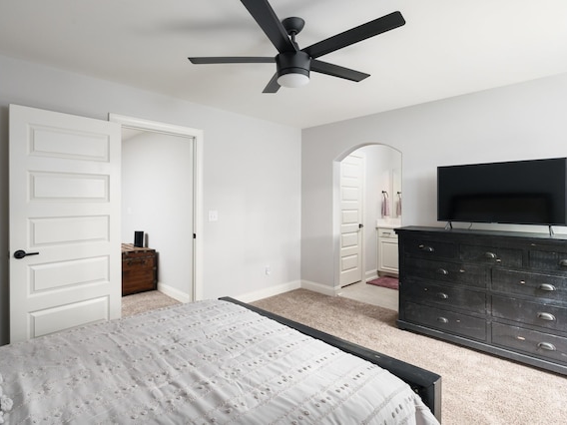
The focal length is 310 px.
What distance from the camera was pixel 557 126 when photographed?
9.51ft

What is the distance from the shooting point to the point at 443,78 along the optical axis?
2936 mm

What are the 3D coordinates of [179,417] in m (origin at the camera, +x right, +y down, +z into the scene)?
(-0.34, 0.66, 0.98)

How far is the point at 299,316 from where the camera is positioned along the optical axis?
3724 mm

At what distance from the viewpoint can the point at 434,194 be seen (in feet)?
11.8

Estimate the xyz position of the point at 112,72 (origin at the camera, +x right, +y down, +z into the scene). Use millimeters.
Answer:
(-1539, -1259, 2728)

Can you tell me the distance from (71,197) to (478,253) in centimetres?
364

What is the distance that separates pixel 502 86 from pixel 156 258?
4849 millimetres

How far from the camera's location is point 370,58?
2.54m

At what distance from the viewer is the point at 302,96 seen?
3.39 metres

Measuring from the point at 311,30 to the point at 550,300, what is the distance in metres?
2.76

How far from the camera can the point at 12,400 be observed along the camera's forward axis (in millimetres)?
1020

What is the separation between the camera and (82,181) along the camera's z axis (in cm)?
268

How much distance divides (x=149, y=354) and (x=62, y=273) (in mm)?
1759

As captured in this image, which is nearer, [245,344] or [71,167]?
[245,344]

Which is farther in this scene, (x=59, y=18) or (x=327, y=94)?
(x=327, y=94)

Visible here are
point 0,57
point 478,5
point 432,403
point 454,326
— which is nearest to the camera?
point 432,403

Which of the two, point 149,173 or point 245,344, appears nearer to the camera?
point 245,344

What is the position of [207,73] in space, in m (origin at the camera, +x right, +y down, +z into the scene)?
(-0.69, -1.24, 2.75)

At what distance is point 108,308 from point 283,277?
250 cm

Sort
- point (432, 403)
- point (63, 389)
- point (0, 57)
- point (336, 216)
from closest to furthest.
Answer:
point (63, 389)
point (432, 403)
point (0, 57)
point (336, 216)

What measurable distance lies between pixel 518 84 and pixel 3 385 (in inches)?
167

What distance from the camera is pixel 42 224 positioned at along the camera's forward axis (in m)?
2.48
